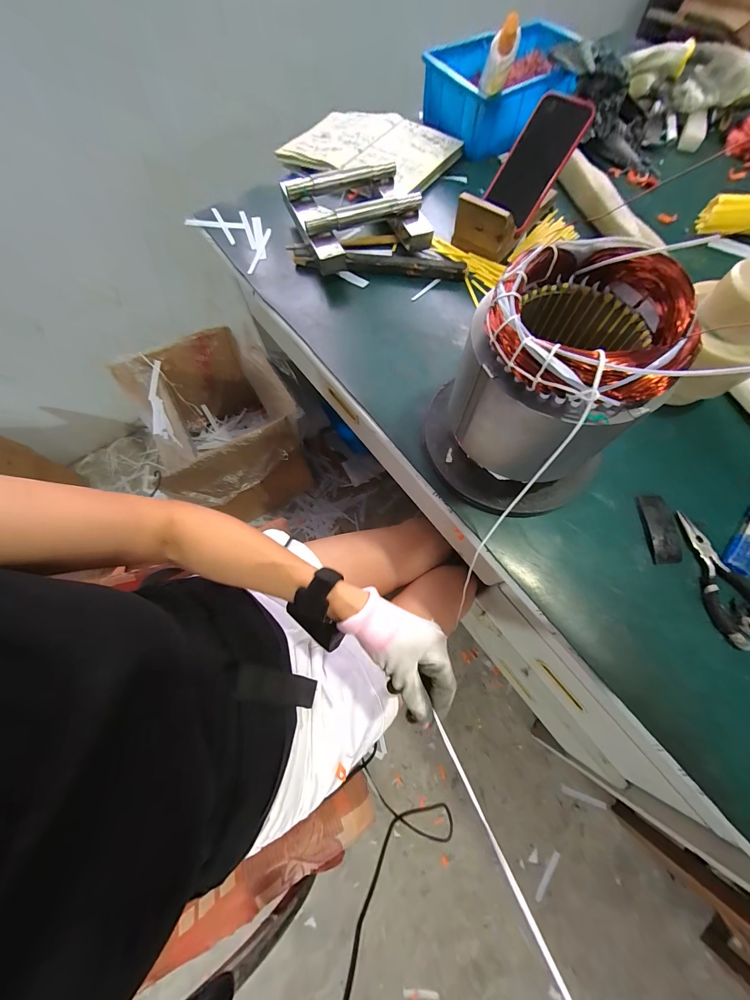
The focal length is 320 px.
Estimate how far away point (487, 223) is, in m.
0.463
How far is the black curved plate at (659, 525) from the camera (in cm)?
33.5
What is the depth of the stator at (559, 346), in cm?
27.9
